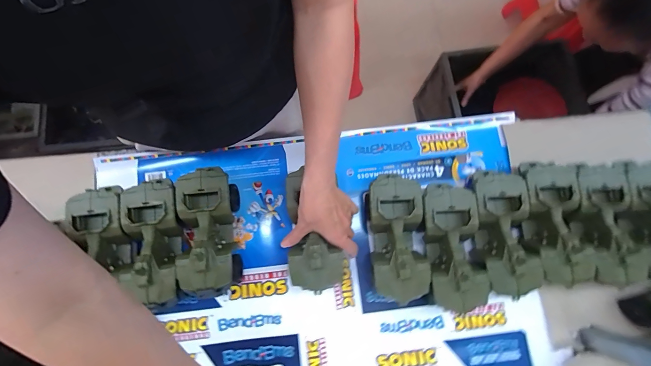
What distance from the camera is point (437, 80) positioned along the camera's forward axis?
3.393 feet

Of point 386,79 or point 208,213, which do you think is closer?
point 208,213

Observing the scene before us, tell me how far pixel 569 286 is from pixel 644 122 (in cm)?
38.1

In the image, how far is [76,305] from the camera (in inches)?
9.38

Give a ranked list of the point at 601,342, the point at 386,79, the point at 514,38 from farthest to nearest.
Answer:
1. the point at 386,79
2. the point at 514,38
3. the point at 601,342

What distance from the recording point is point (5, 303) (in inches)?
8.12

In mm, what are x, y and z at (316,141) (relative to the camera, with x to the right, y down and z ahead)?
(-11, -49, 360)

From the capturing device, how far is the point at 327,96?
13.30 inches

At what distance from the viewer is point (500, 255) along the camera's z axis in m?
0.442

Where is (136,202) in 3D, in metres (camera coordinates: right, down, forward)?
(-0.280, 0.028, 0.445)

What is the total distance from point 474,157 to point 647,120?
34.3 centimetres

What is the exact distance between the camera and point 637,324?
467mm

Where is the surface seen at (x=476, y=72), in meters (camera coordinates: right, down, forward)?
(0.510, -0.371, 1.013)

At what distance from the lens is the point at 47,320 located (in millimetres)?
223

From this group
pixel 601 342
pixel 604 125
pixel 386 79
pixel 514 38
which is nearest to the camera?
pixel 601 342

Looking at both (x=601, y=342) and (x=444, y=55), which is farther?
(x=444, y=55)

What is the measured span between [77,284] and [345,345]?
0.366m

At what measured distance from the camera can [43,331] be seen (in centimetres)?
22.2

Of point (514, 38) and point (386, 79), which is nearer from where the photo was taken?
point (514, 38)

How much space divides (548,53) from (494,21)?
16.32 inches

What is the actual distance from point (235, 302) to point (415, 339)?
29.1 centimetres

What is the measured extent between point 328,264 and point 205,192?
21.0cm

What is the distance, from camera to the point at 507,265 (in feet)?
1.404
